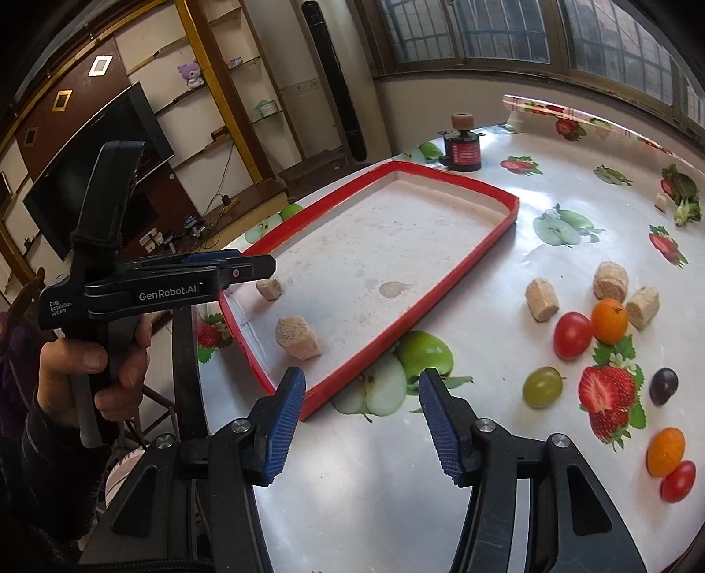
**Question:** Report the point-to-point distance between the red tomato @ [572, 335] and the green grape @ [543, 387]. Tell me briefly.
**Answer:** 4.5cm

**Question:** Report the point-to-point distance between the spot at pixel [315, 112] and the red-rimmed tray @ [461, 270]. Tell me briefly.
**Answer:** 220.5cm

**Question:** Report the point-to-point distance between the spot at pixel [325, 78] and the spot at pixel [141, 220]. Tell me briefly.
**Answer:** 166.5cm

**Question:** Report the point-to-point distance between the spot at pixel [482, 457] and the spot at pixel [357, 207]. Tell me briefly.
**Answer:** 33.4cm

